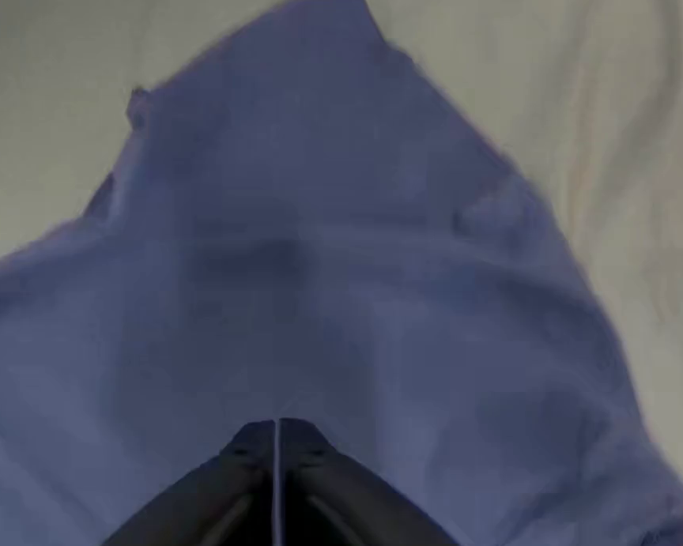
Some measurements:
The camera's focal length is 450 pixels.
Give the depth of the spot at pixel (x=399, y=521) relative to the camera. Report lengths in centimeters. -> 7.1 cm
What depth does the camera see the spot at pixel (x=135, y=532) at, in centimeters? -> 6.4 cm
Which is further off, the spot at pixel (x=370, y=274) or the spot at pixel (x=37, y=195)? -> The spot at pixel (x=37, y=195)
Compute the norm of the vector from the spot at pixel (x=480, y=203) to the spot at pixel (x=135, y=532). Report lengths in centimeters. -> 17.0 cm
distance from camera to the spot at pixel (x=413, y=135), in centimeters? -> 20.4 cm
